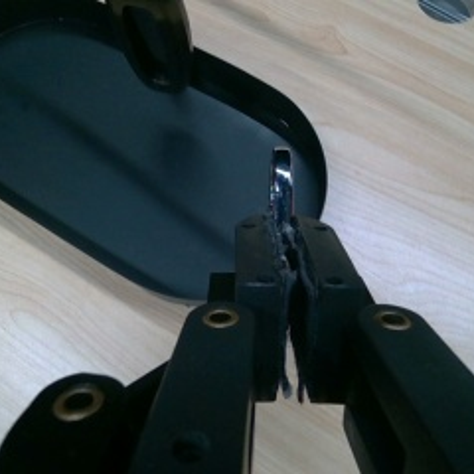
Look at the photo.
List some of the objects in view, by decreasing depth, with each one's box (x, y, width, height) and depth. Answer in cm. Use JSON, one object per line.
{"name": "round metal object", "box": [203, 308, 36, 22], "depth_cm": 9.4}
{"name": "round metal object", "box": [375, 310, 38, 22], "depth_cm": 9.2}
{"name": "round metal object", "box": [53, 383, 52, 40], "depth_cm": 7.5}

